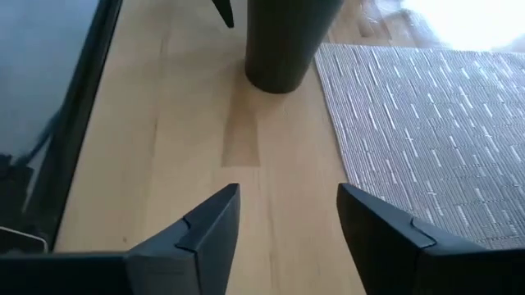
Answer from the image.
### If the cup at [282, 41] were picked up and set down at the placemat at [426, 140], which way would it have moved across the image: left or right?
right

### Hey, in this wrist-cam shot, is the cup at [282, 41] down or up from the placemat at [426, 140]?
up

